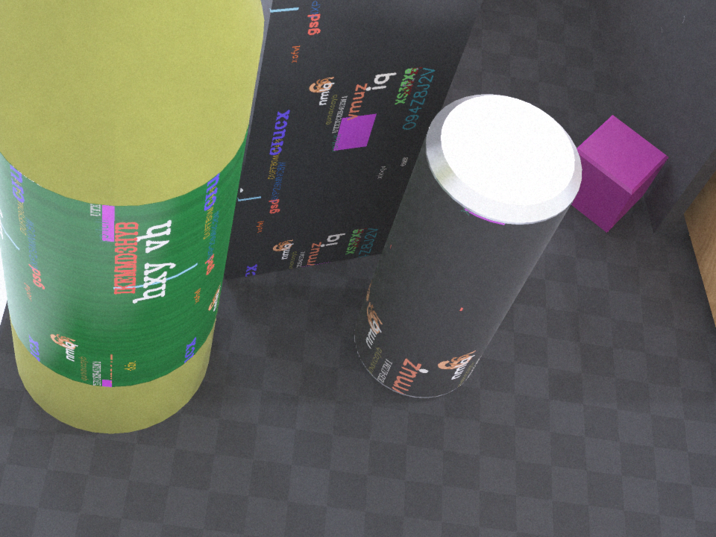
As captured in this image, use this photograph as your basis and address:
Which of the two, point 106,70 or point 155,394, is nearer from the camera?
point 106,70

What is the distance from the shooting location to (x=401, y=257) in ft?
1.31

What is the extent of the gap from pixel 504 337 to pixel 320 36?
179 mm

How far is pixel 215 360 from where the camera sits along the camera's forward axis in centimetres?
45.6

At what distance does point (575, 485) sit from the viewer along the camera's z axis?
45.6cm

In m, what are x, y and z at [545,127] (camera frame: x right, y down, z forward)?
(0.062, -0.047, 0.375)

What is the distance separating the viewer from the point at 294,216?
0.45 meters

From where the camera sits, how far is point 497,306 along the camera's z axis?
0.41 m

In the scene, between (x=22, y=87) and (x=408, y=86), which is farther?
(x=408, y=86)

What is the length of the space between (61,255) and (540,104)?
306 millimetres

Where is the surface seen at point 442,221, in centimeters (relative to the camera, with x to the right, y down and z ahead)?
(2.8, -1.5, 36.8)

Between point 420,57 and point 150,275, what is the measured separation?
12.2 centimetres

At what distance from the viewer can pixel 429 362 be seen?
43.4 centimetres

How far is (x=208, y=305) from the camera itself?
390mm

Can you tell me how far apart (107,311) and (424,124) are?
0.465ft

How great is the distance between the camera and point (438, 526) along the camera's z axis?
1.429ft

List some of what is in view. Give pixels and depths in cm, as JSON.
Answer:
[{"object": "can", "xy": [464, 241], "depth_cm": 36.8}]

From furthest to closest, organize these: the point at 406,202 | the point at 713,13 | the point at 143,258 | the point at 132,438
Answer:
the point at 713,13 > the point at 132,438 > the point at 406,202 > the point at 143,258
